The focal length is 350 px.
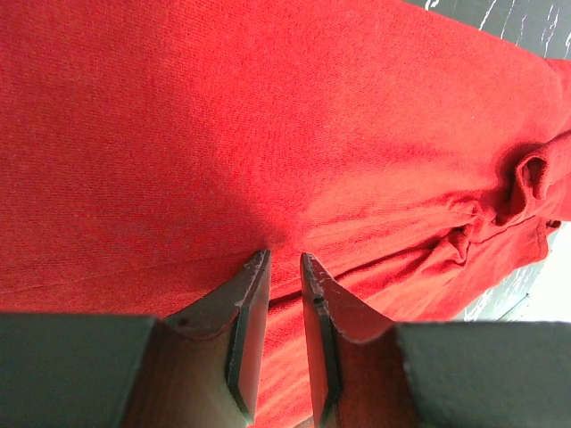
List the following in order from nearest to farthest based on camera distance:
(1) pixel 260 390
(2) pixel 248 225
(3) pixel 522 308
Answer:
(2) pixel 248 225
(1) pixel 260 390
(3) pixel 522 308

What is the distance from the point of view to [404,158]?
0.547ft

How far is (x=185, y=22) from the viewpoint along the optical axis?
0.091 m

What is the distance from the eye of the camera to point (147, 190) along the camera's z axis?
0.339 feet

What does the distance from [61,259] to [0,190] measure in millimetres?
24

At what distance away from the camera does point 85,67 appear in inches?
3.21

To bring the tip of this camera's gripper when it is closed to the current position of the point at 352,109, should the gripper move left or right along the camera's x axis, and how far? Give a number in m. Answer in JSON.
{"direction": "right", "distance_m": 0.028}

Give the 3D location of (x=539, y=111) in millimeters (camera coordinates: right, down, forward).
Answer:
(161, -68, 219)

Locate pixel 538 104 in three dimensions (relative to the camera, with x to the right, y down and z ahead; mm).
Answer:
(157, -70, 215)

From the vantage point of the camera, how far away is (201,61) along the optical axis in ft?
0.316

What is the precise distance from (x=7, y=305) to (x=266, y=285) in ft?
0.269

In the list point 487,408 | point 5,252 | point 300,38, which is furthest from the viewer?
point 300,38

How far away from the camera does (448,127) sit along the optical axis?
17.9 cm

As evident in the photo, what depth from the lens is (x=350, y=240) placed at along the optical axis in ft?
0.585

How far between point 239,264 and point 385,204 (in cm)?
8.6

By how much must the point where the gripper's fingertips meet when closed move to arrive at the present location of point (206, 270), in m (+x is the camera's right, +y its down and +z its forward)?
(-0.028, 0.001, -0.019)

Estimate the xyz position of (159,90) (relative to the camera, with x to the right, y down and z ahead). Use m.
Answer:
(-0.034, -0.034, 0.093)

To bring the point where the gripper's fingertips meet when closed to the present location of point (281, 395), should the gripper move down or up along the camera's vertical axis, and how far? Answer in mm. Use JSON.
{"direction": "down", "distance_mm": 86}

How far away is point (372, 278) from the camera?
8.16 inches

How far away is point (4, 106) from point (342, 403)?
0.095m

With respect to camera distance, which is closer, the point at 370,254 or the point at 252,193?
the point at 252,193

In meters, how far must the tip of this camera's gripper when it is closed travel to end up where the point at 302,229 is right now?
0.016

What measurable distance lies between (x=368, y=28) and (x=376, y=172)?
0.197 ft

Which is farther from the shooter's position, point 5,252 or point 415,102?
point 415,102

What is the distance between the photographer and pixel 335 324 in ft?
0.248

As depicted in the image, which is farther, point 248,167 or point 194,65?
point 248,167

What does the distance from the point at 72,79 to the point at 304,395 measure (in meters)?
0.215
